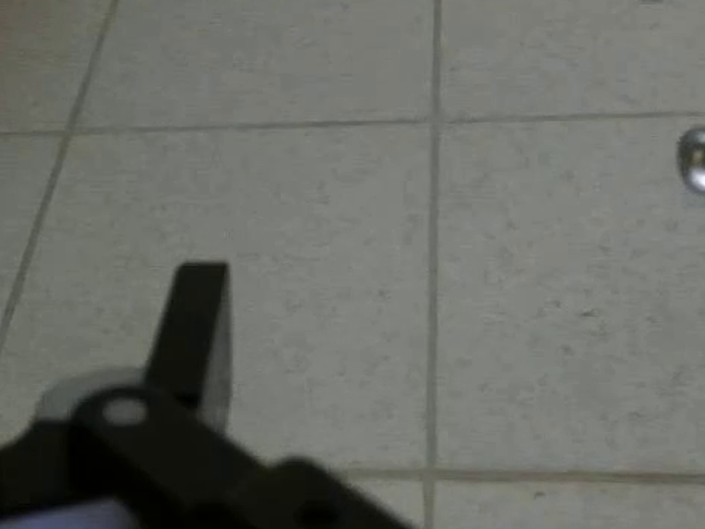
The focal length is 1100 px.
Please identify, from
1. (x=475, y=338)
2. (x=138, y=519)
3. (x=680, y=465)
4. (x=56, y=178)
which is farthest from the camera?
(x=56, y=178)

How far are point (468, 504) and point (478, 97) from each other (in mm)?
125

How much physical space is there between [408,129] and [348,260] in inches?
1.94

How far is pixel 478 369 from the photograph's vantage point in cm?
26.0

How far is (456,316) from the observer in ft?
0.882

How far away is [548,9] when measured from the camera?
338 mm

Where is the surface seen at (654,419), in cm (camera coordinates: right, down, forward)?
(6.7, 3.4, 24.8)

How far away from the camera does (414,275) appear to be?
27.7 cm

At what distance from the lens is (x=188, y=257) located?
0.945 ft

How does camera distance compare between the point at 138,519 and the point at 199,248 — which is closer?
the point at 138,519

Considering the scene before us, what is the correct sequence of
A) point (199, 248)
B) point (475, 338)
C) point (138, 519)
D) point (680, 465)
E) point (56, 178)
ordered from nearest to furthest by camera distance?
point (138, 519), point (680, 465), point (475, 338), point (199, 248), point (56, 178)

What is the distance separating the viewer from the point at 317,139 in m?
0.311

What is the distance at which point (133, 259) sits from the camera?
290mm

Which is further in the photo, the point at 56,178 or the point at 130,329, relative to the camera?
the point at 56,178

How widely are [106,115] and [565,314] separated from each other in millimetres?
150

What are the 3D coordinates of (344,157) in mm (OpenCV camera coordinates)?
(-2, -30, 306)

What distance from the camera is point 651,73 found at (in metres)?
0.315

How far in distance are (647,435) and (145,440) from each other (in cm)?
16.1

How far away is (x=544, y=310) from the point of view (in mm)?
268

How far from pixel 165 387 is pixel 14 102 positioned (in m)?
0.236

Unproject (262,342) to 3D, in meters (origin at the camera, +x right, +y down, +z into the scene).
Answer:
(-0.022, 0.019, 0.270)

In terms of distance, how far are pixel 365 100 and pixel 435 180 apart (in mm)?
38

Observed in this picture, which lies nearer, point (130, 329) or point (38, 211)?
point (130, 329)
